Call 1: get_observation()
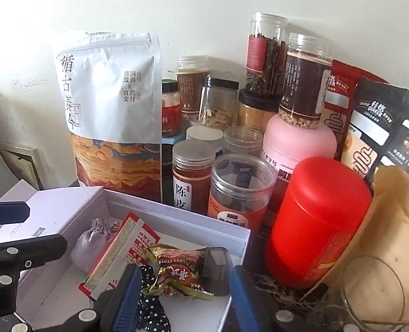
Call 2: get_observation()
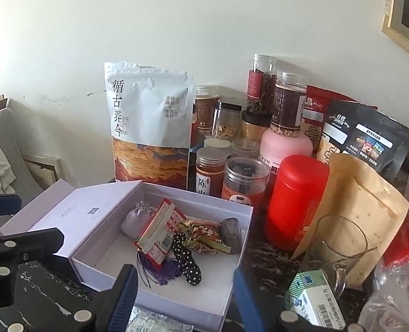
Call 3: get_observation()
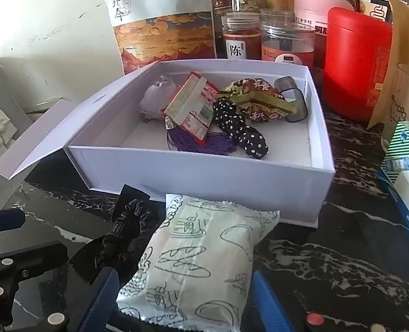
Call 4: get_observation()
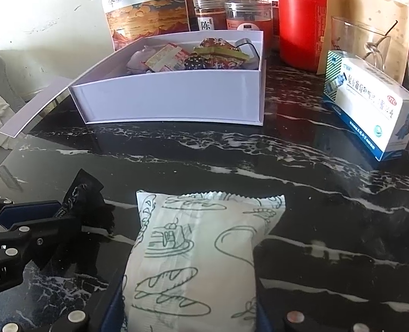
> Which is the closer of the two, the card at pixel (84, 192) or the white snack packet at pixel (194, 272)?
the white snack packet
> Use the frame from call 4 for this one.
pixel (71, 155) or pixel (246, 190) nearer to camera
pixel (246, 190)
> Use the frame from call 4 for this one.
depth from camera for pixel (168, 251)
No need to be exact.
0.09m
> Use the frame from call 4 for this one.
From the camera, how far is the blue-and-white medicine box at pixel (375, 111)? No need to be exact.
0.19m
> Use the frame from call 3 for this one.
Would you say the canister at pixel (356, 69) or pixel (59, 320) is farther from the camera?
the canister at pixel (356, 69)
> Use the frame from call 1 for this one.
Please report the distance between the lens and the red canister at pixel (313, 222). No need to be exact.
0.22m
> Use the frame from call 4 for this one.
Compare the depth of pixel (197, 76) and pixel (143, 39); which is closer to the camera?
pixel (197, 76)
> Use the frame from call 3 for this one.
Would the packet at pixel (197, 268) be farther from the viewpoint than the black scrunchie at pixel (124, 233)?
no
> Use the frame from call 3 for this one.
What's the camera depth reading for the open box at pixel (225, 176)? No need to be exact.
0.17m
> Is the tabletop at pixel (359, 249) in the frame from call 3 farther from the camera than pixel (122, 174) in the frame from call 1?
no
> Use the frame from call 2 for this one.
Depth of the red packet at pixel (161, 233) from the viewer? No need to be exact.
0.38m
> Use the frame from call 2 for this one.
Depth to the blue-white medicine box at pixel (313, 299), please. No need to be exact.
0.23m
